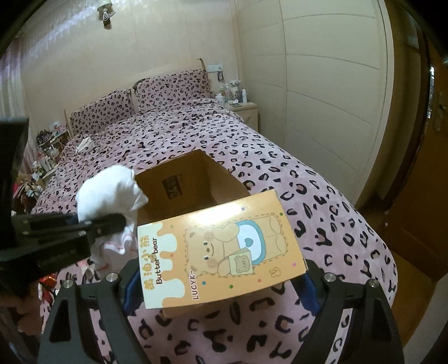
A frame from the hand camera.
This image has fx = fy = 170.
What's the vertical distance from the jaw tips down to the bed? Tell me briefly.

The drop is 21.3 cm.

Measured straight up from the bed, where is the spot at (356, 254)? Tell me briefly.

It's 0.0 cm up.

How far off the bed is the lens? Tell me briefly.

It's 32.8 cm up.

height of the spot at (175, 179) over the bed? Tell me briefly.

Its height is 14.1 cm.

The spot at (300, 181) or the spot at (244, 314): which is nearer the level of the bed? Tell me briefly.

The spot at (244, 314) is lower.

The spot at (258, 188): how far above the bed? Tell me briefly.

Its height is 1.8 cm.

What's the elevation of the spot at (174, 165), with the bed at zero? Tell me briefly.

It's 17.1 cm up.

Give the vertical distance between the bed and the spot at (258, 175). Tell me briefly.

It's 1.9 cm up.

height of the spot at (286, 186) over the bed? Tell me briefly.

It's 2.0 cm up.

